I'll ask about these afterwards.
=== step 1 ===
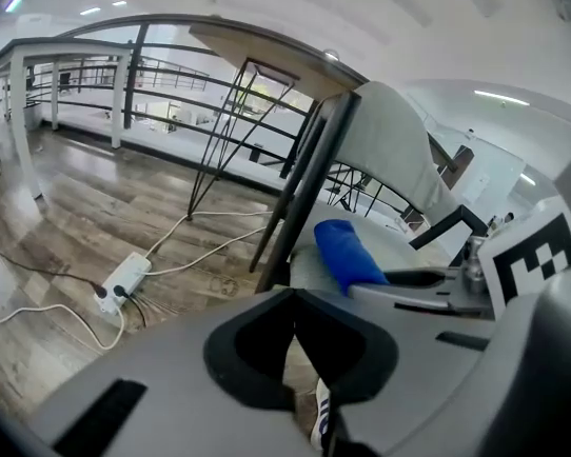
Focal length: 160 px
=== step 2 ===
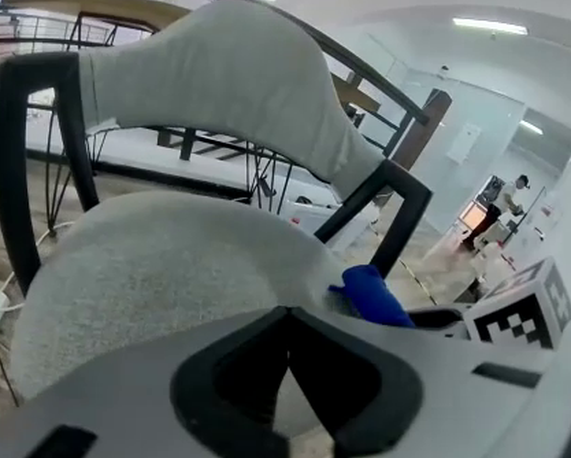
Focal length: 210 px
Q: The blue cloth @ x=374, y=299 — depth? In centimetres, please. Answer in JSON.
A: {"answer_cm": 24.3}
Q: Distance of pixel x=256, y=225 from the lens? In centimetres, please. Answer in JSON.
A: {"answer_cm": 34.7}
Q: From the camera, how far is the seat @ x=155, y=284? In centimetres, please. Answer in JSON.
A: {"answer_cm": 18.9}
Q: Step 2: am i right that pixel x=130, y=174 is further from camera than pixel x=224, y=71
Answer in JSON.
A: {"answer": true}
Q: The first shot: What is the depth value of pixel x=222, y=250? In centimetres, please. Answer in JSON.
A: {"answer_cm": 65.2}
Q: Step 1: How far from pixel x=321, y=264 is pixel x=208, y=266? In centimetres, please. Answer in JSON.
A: {"answer_cm": 51.8}
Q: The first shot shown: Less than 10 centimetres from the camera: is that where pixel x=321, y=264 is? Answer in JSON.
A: {"answer": false}
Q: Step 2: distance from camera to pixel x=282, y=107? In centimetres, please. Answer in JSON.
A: {"answer_cm": 37.5}
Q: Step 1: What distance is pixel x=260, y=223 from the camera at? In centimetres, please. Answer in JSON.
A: {"answer_cm": 87.3}
